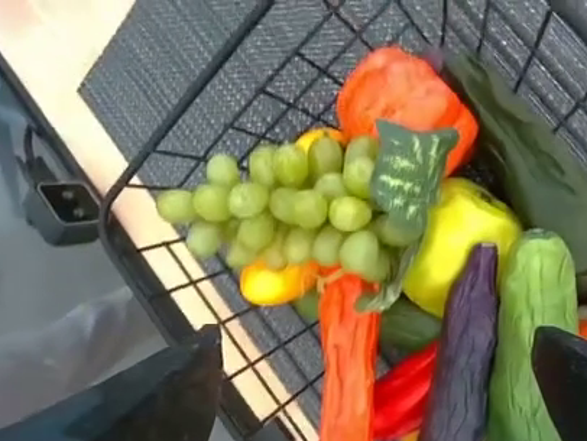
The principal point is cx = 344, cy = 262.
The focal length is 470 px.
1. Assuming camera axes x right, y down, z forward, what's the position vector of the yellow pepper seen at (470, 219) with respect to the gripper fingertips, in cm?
5.3, -4.0, 12.0
